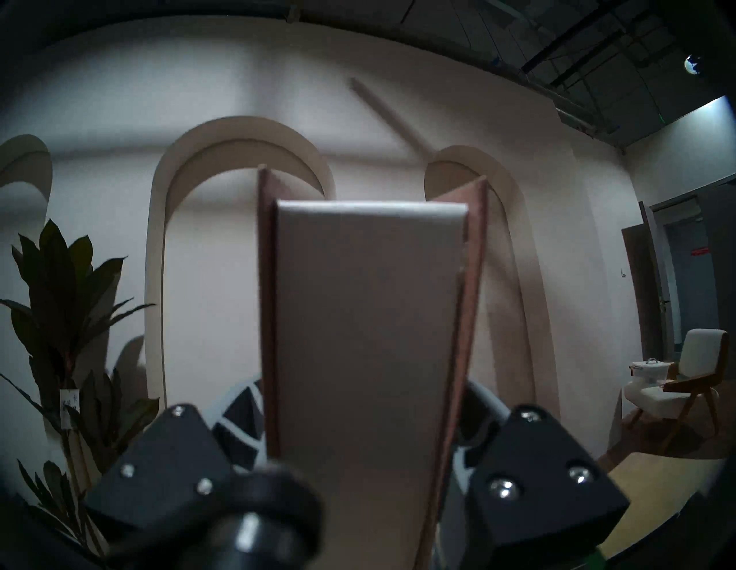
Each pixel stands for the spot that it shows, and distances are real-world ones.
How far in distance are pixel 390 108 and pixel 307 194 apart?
0.700m

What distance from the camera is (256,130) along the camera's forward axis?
52.52 inches

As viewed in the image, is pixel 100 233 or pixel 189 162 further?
pixel 189 162

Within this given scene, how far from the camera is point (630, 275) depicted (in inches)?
96.39

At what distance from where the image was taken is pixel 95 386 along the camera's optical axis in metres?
0.808

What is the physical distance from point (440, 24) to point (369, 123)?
3.023 meters

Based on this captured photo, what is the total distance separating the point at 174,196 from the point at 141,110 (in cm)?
43.3

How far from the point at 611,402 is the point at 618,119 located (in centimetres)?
440.2

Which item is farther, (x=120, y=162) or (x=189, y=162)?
(x=189, y=162)

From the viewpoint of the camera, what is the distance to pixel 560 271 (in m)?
1.740

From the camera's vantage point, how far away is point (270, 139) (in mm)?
1416

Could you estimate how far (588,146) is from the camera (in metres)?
2.646

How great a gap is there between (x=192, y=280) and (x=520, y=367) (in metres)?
1.948

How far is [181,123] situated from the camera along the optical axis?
1.123 metres

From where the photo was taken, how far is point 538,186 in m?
1.827

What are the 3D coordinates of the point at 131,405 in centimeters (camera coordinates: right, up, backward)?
(-78.5, -42.1, -82.3)

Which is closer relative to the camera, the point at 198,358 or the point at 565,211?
the point at 198,358

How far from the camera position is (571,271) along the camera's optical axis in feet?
5.837

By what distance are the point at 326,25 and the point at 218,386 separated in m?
2.152

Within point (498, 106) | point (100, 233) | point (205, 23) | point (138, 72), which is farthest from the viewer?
point (498, 106)

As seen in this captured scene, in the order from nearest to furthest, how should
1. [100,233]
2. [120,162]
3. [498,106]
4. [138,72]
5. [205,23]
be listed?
1. [100,233]
2. [120,162]
3. [138,72]
4. [205,23]
5. [498,106]

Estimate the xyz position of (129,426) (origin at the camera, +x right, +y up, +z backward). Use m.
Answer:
(-0.776, -0.482, -0.787)

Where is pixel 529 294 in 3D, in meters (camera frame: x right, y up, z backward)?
(1.104, -0.075, -1.748)
